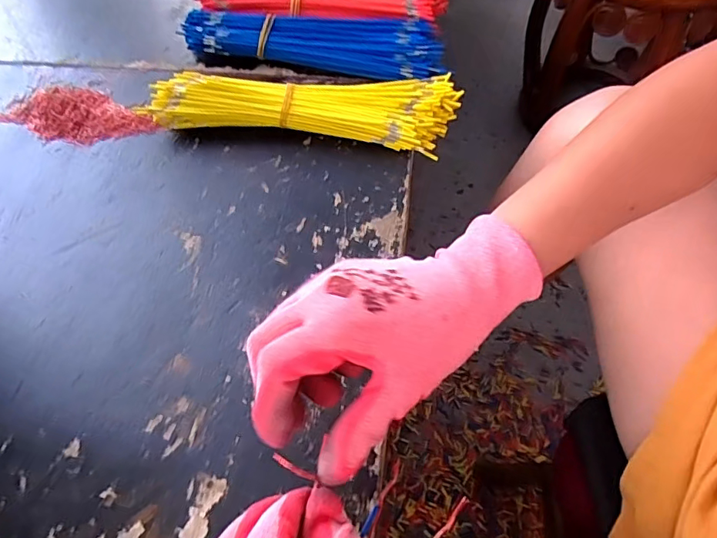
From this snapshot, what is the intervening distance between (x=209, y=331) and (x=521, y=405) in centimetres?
65.9

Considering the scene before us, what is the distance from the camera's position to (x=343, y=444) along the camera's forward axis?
235mm

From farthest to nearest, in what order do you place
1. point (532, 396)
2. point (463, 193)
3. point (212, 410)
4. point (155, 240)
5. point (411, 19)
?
point (463, 193), point (532, 396), point (411, 19), point (155, 240), point (212, 410)

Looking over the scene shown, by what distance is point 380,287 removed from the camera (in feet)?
0.78

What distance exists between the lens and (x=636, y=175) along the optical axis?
10.85 inches

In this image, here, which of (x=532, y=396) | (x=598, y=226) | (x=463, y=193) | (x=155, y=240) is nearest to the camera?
(x=598, y=226)

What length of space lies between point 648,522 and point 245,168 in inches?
16.76

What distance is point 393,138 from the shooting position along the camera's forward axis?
0.42 meters

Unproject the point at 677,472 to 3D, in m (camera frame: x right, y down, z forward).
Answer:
(0.239, 0.153, 0.373)

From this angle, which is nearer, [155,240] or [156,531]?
[156,531]

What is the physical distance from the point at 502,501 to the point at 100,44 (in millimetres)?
816

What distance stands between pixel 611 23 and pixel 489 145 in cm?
35.1

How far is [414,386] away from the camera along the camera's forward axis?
24.0 centimetres

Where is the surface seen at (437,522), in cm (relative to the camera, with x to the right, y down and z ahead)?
(12.1, 39.1, 77.2)

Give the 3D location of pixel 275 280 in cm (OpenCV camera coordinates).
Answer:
(-6.1, 0.9, 36.9)

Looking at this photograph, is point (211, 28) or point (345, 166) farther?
point (211, 28)

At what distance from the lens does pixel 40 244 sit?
15.91 inches

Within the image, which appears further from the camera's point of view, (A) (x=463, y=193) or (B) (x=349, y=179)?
(A) (x=463, y=193)

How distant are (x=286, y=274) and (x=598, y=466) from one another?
1.088ft

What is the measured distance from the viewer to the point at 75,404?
337mm

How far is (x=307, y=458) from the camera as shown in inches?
11.98

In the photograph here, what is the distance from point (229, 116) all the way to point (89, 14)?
0.27 metres

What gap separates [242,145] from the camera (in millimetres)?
441
